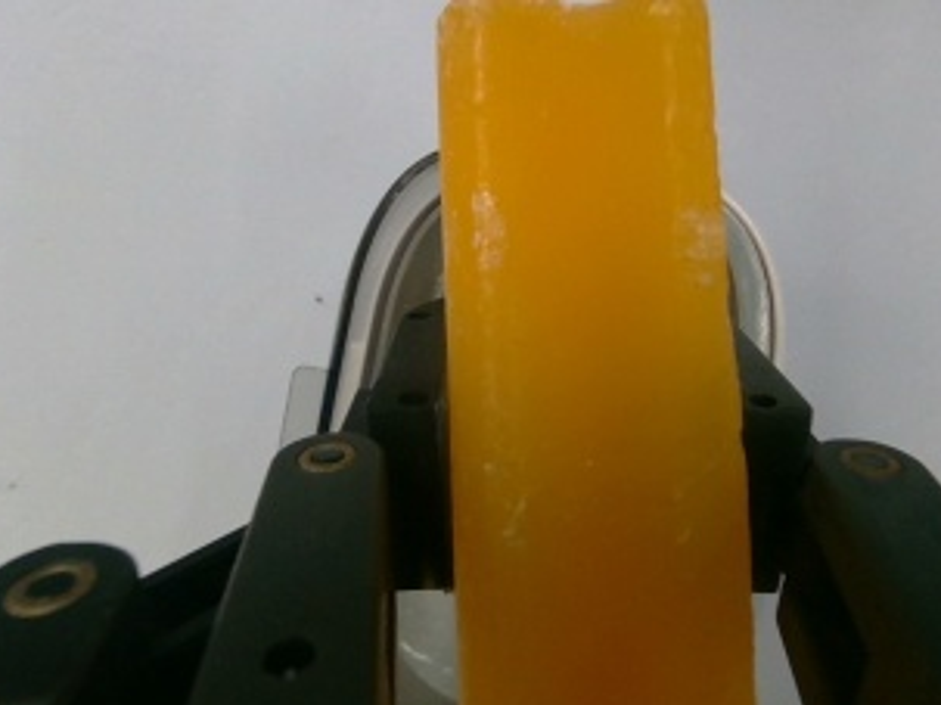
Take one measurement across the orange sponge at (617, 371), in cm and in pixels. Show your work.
Real size ≈ 3.4 cm
Edges: (449, 378), (738, 367)
Size in the image = √((738 - 449)² + (378 - 367)²) = 289 px
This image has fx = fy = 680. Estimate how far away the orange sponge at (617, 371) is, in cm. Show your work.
Depth = focal length · real size / size in the image = 680 · 3.4 / 289 = 8.0 cm
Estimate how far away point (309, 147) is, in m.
0.195
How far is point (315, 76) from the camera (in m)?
0.197
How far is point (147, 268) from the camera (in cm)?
19.4
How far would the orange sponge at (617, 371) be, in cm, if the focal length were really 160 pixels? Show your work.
Depth = focal length · real size / size in the image = 160 · 3.4 / 289 = 1.9 cm
